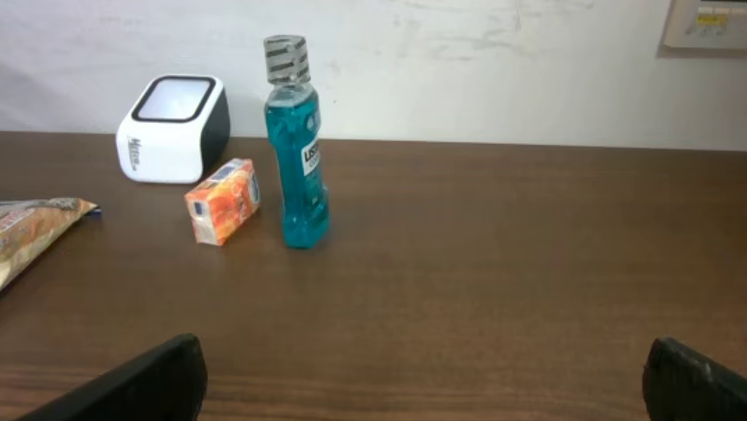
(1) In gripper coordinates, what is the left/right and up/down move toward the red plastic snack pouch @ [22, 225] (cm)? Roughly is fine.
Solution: Left 33 cm / down 10 cm
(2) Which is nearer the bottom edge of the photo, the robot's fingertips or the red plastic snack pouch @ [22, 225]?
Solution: The robot's fingertips
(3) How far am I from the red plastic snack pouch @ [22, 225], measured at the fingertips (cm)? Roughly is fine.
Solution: Approx. 42 cm
